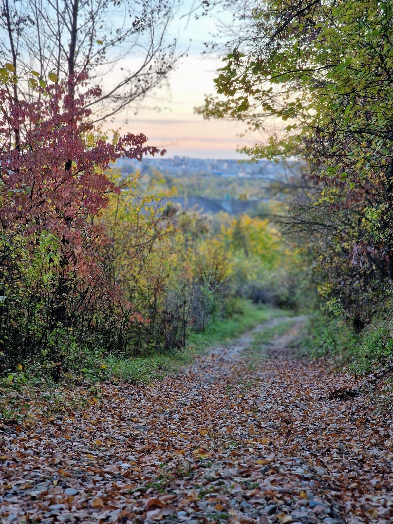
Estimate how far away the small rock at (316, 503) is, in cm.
448.0
